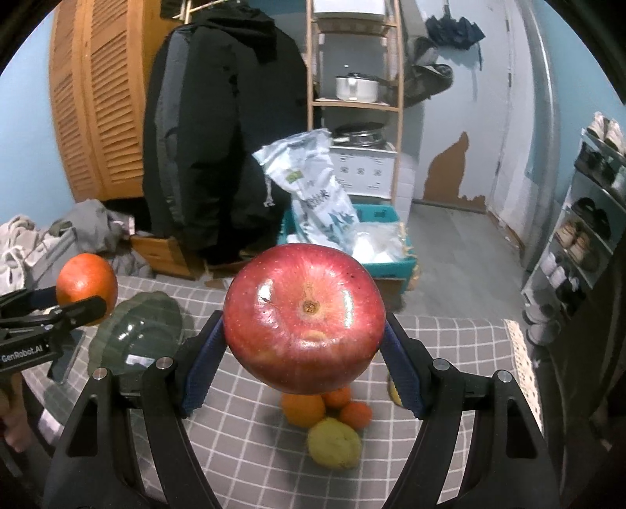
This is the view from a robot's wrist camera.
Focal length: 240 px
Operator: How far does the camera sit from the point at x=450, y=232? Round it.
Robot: Its depth is about 130 cm.
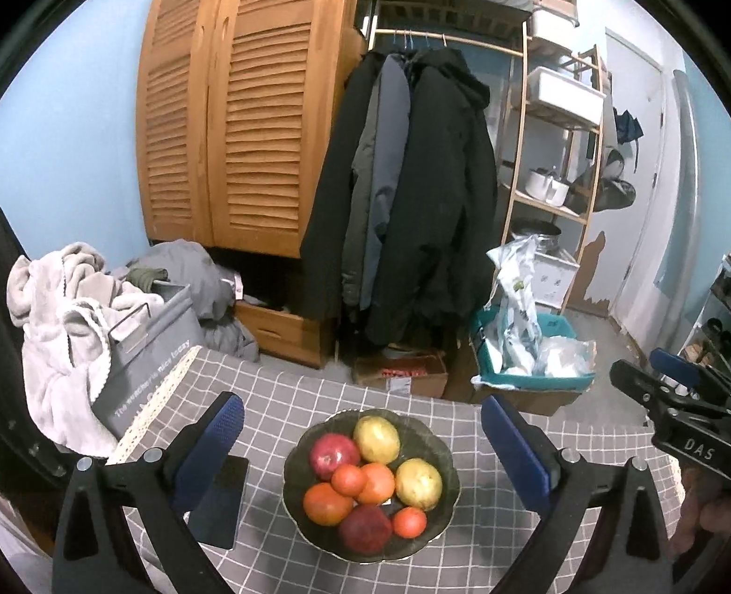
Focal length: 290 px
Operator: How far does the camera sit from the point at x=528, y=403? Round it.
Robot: Its depth is about 64 cm.
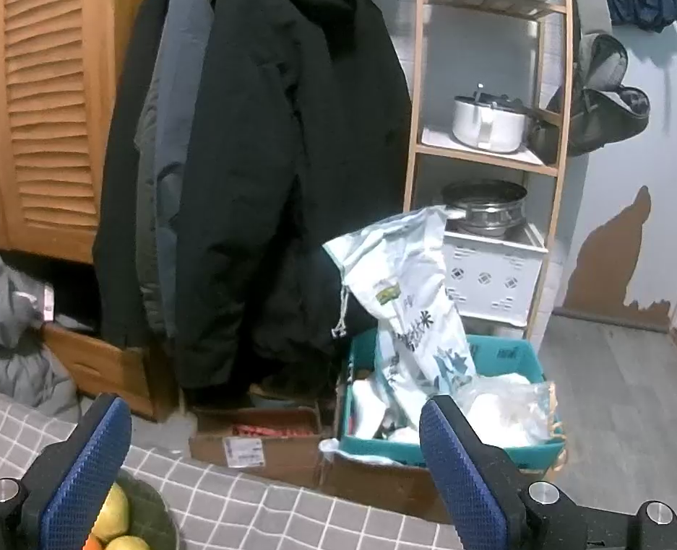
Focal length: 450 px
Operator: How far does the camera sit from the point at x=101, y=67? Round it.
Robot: Its depth is about 64 cm.
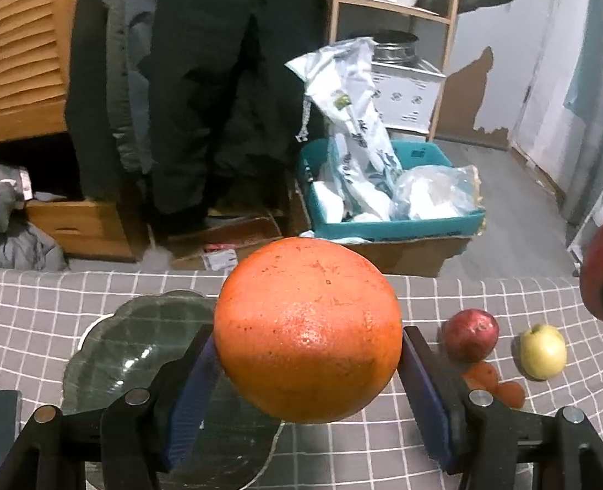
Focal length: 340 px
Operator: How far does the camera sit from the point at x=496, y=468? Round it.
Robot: Its depth is about 5 cm.
